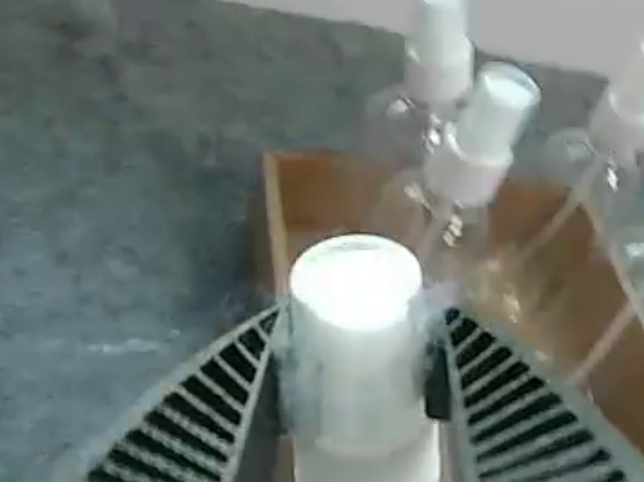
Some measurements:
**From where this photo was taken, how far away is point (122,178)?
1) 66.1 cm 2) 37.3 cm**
2) 37.3 cm

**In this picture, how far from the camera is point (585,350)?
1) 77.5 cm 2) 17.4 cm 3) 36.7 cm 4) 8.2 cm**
3) 36.7 cm

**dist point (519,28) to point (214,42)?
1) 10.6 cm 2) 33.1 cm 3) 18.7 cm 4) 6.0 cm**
3) 18.7 cm

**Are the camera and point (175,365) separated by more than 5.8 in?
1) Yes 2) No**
1) Yes

